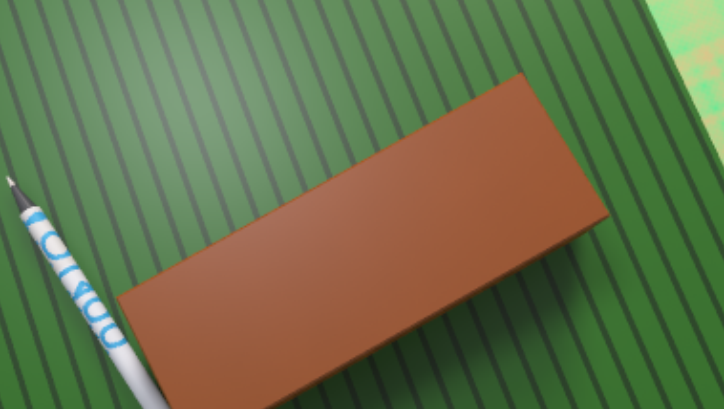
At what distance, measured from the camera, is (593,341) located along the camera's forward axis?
24.8 centimetres

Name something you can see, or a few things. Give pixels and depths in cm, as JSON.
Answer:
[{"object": "block", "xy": [360, 260], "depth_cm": 21.7}, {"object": "pen", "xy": [100, 322], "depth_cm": 25.2}]

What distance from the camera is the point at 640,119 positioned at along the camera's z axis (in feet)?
0.855

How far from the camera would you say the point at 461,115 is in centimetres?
22.3

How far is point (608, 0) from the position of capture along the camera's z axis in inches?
10.60

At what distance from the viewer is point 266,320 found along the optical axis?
216mm
